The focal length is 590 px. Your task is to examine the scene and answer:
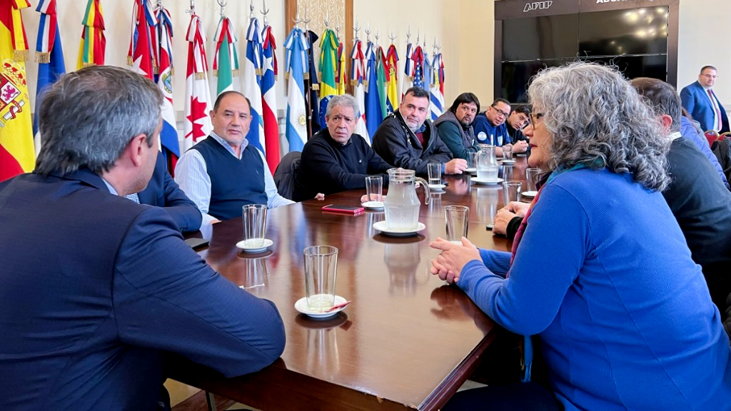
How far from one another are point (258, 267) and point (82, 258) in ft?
2.15

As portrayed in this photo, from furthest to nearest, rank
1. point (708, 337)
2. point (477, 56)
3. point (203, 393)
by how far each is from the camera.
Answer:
point (477, 56), point (203, 393), point (708, 337)

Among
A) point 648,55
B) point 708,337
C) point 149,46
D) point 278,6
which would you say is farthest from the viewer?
point 648,55

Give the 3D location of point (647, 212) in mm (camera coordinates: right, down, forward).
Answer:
(575, 14, 1191)

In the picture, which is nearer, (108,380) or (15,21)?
(108,380)

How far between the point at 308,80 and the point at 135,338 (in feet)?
16.0

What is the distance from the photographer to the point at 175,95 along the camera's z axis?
4.37 m

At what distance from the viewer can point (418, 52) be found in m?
7.39

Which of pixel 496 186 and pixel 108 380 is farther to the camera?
pixel 496 186

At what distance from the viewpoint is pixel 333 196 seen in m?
2.77

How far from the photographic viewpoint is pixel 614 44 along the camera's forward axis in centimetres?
755

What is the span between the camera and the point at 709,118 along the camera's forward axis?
23.7 ft

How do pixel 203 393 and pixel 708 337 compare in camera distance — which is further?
pixel 203 393

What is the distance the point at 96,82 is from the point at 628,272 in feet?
3.40

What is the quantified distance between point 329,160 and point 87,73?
2339 mm

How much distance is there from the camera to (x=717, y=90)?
7.82m

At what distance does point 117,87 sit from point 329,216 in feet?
4.17

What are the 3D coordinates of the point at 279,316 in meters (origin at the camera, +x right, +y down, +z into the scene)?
(-0.15, 0.19, 1.02)

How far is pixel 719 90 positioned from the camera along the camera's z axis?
7.81m

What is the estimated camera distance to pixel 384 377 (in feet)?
2.99

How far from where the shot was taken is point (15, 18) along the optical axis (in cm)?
312

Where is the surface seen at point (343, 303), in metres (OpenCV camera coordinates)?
(-0.04, 0.20, 1.18)

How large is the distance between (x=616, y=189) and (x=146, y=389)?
0.96 m
